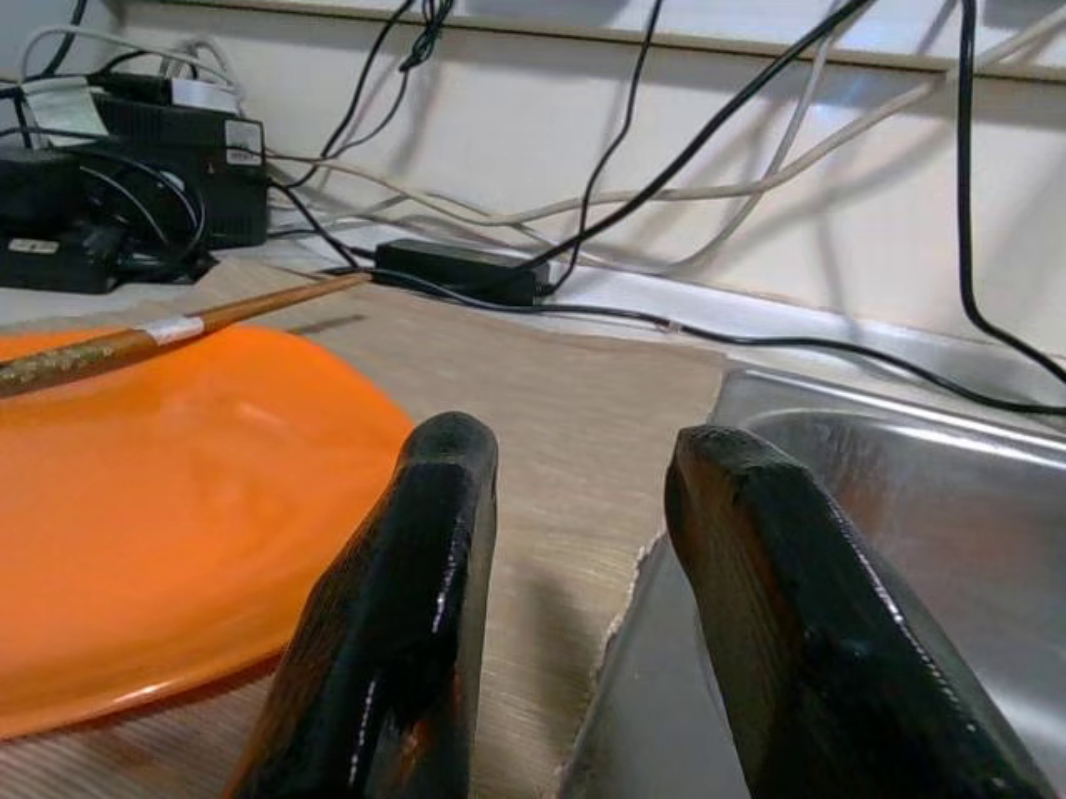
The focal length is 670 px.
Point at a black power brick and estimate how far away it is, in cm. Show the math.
Position in the image: (475, 273)
Endpoints: (377, 252), (543, 289)
Size in the image = √((543 - 377)² + (289 - 252)²) = 170 px
Physical size ≈ 13.9 cm
Depth = focal length · physical size / size in the image = 670 · 13.9 / 170 = 54.8 cm
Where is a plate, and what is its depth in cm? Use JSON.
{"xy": [184, 490], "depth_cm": 19.9}
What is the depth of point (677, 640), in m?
0.18
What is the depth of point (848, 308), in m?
0.49
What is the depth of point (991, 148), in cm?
43.0
